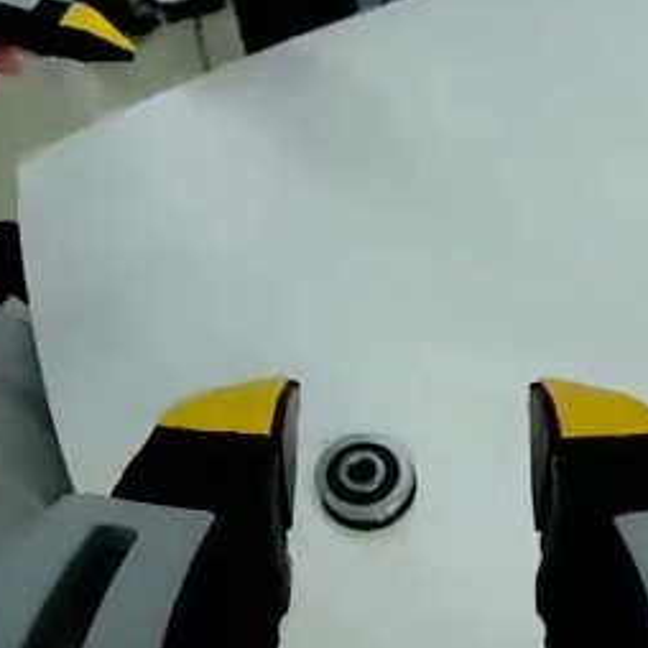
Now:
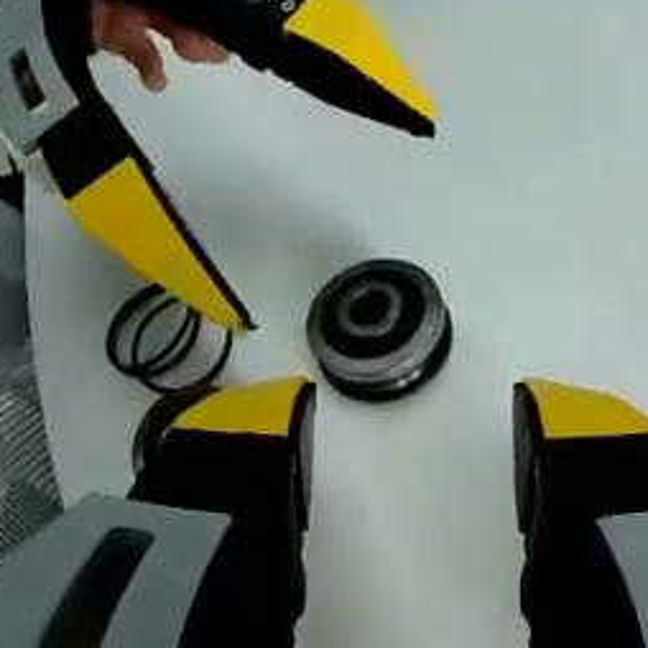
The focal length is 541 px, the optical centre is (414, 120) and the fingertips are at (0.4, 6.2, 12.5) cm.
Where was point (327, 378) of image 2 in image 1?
[327, 509]
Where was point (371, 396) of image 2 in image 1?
[359, 525]
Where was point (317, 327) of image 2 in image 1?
[322, 476]
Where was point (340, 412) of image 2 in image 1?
[337, 535]
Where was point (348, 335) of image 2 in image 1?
[346, 488]
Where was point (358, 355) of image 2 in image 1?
[353, 502]
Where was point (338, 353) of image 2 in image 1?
[336, 496]
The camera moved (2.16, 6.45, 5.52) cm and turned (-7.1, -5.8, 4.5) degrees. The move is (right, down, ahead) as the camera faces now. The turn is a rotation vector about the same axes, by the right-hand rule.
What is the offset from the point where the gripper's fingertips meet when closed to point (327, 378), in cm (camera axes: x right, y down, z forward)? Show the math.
In image 1: (327, 509)
Lens distortion: too large to triangulate
Estimated depth ≈ 14.7 cm
Right of the camera ≈ -2.6 cm
Down from the camera ≈ 7.7 cm
Offset = (right, down, depth) - fingertips = (-2.6, 7.7, 14.7) - (0.4, 6.2, 12.5) = (-3.0, 1.5, 2.2) cm
Between the fingers? no
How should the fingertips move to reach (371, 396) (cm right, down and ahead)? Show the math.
In image 1: (359, 525)
Lens distortion: large, but it mostly cancels out here
Corrected for the turn = (359, 525) rotated by (7.1, 5.8, -4.5) degrees = (443, 429)
Parallax in x = 443 - 371 = 72 px
Pixels from centre = 443 - 414 = 29 px
Depth = (focal length · move right - pixels from centre · move ahead) / parallax = (541 · 2.16 - 29 · 5.52) / 72 = (1168.56 - 160.08) / 72 = 1008.48 / 72 = 14.0 cm
Right of the camera ≈ -1.2 cm
Down from the camera ≈ 7.9 cm
Offset = (right, down, depth) - fingertips = (-1.2, 7.9, 14.0) - (0.4, 6.2, 12.5) = (-1.6, 1.7, 1.5) cm
Between the fingers? maybe
